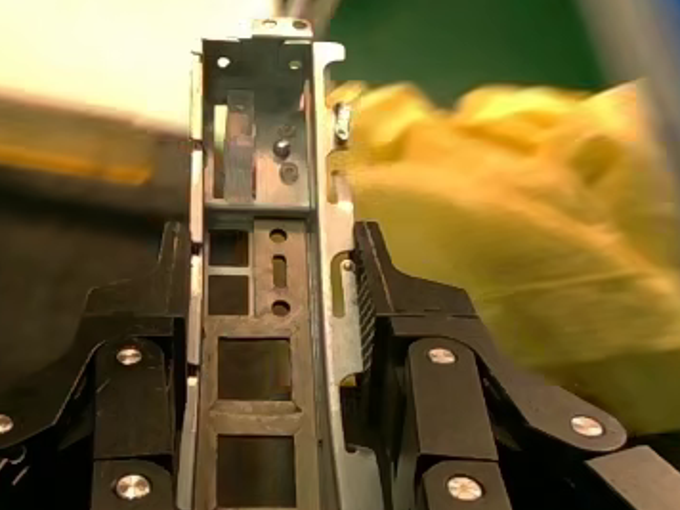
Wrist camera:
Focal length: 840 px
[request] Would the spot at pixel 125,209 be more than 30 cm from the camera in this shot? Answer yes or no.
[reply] Yes.
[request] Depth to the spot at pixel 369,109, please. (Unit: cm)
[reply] 64.6
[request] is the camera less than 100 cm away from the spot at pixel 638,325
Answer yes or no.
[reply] Yes.
